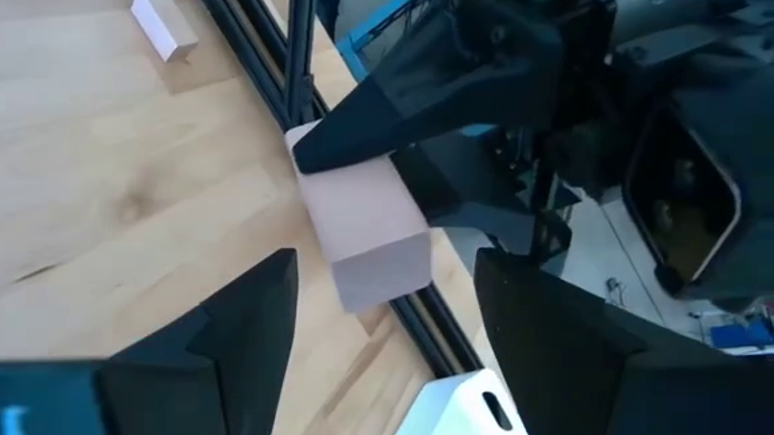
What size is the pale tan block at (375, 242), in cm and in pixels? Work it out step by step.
True size: about 4.3 cm
Edges: (349, 167), (395, 296)
Apparent size = sqrt((395 - 349)^2 + (296 - 167)^2) = 137 px
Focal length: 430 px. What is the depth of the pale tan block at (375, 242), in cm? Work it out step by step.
Distance = focal length * true size / apparent size = 430 * 4.3 / 137 = 13.5 cm
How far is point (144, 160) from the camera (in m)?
0.376
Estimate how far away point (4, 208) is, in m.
0.293
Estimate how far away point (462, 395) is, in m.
0.478
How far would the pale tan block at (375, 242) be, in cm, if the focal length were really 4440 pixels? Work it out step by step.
Distance = focal length * true size / apparent size = 4440 * 4.3 / 137 = 139.4 cm
